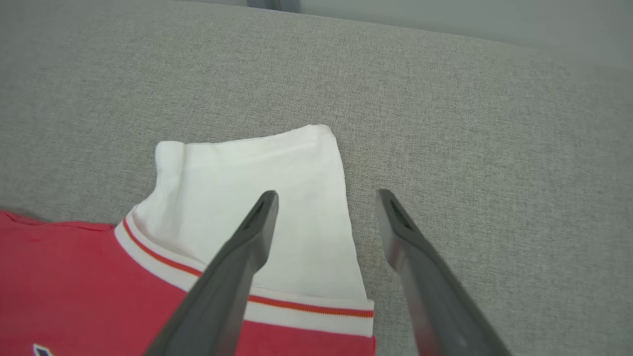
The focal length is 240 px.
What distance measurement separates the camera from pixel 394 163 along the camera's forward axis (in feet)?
0.545

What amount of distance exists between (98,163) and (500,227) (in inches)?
10.80

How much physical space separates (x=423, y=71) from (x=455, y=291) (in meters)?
0.177

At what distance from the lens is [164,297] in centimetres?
14.1

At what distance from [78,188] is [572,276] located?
0.333 metres

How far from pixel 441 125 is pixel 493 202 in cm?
6.2

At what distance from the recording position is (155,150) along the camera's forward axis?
0.547 feet

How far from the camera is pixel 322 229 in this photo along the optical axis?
0.500 feet

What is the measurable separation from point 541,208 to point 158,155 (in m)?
0.255

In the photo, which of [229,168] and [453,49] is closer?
[229,168]

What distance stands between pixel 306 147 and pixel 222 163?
0.183 feet

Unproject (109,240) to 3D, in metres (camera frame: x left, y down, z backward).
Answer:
(0.128, 0.040, -0.148)

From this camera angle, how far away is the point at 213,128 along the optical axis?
0.172 meters

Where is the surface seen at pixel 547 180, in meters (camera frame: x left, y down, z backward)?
(-0.162, 0.003, -0.165)

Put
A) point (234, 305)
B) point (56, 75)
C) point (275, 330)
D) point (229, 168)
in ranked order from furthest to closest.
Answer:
point (56, 75) > point (229, 168) > point (275, 330) > point (234, 305)

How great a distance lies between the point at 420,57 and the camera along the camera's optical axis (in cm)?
19.5

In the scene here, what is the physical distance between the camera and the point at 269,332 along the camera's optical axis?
13.8cm

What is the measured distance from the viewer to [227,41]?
19.9 centimetres

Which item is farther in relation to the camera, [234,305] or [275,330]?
[275,330]

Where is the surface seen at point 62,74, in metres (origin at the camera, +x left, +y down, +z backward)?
(0.205, -0.083, -0.187)

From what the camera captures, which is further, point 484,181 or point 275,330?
point 484,181

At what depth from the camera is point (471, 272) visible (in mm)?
149

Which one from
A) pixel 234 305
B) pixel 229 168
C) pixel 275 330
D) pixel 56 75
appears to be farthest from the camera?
pixel 56 75
